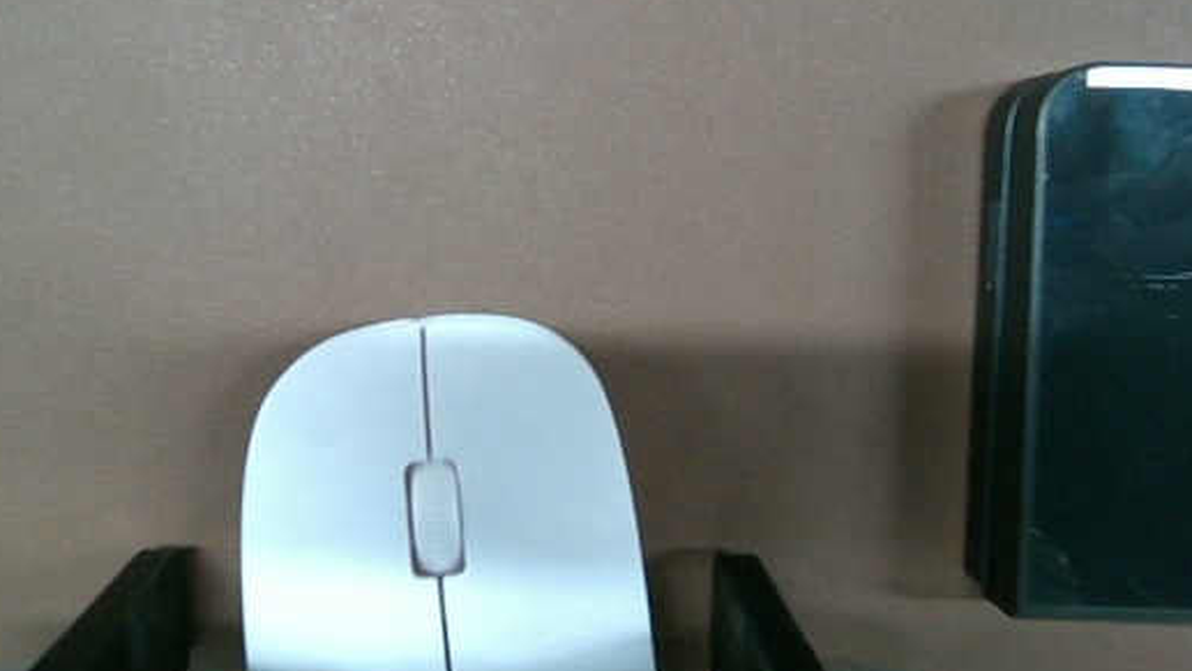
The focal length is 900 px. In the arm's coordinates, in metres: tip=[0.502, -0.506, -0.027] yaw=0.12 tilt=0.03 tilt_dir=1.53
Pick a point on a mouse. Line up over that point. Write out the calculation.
Mouse: at (448, 563)
Where the gripper would land: (451, 573)
Offset right in the picture ≈ 0.002 m
Offset up in the picture ≈ 0.017 m
Picture right, in the arm's axes = (cos(yaw), sin(yaw)) = (cos(0.12), sin(0.12)) = (0.993, 0.120)
Picture up, in the arm's axes = (-sin(yaw), cos(yaw)) = (-0.120, 0.993)
Move = offset right · picture right + offset up · picture up = 0.002 · (0.993, 0.120) + 0.017 · (-0.120, 0.993) = (0.000, 0.017) m
Goal = tip + move = (0.502, -0.506) + (0.000, 0.017) = (0.502, -0.489) m
Distance to move = √(0.000² + 0.017²) = 0.017 m
Lined up to begin with (within 0.02 m)? 0.017 < 0.02, so yes
